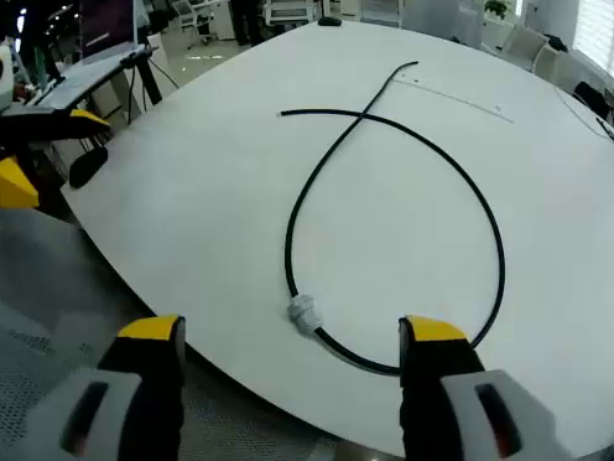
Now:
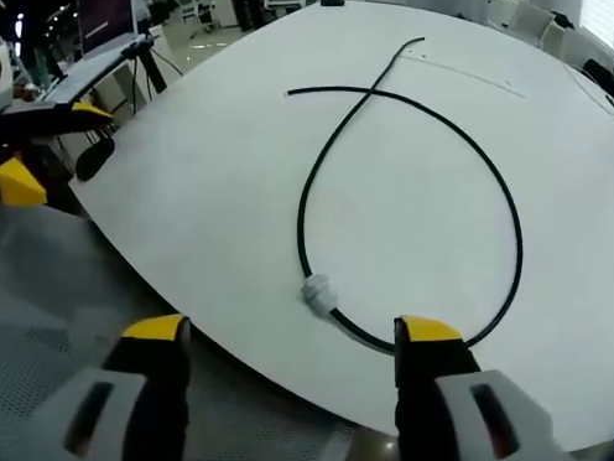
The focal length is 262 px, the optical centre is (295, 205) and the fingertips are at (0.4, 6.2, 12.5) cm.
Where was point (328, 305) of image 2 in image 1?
[312, 324]
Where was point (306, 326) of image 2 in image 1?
[291, 343]
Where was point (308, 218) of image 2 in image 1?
[296, 240]
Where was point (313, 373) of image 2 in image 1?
[297, 389]
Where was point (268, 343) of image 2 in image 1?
[252, 358]
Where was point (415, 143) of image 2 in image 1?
[403, 168]
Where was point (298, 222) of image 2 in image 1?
[286, 243]
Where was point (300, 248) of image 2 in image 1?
[287, 269]
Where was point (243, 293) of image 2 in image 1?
[229, 308]
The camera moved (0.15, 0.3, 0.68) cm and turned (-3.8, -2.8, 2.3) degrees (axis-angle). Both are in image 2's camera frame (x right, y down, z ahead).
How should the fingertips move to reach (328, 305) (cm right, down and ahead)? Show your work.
Match in image 1: (312, 324)
Lens distortion: small
With the camera's turn undone = (312, 324) rotated by (3.8, 2.8, -2.3) degrees = (329, 303)
Disparity in y = 303 - 305 = -2 px, too small to triangulate
Depth: about 19.0 cm
Right of the camera: about 2.6 cm
Down from the camera: about 7.7 cm
From the fingertips = (right, down, depth) - fingertips = (2.6, 7.7, 19.0) - (0.4, 6.2, 12.5) = (2.2, 1.5, 6.5) cm
Is that point where the fingertips would close? no
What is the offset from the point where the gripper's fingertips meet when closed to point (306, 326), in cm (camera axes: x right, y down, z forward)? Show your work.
Match in image 1: (291, 343)
Lens distortion: too large to triangulate
Depth: about 19.2 cm
Right of the camera: about 0.9 cm
Down from the camera: about 9.6 cm
From the fingertips = (right, down, depth) - fingertips = (0.9, 9.6, 19.2) - (0.4, 6.2, 12.5) = (0.5, 3.4, 6.7) cm
Is that point where the fingertips would close? no
